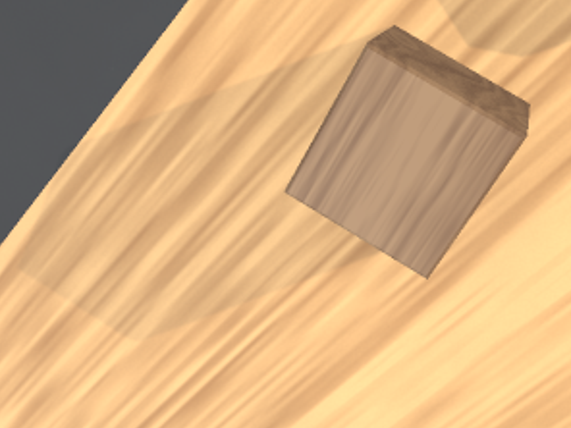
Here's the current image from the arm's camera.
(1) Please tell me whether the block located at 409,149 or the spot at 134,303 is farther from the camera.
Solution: The spot at 134,303.
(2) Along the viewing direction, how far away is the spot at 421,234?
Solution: About 19.5 cm.
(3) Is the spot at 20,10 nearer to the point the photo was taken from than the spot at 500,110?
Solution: Nope.
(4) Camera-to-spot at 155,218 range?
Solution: About 25.7 cm.
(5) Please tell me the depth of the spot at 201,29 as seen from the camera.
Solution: About 23.6 cm.
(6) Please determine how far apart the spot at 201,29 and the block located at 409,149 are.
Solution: About 7.7 cm.
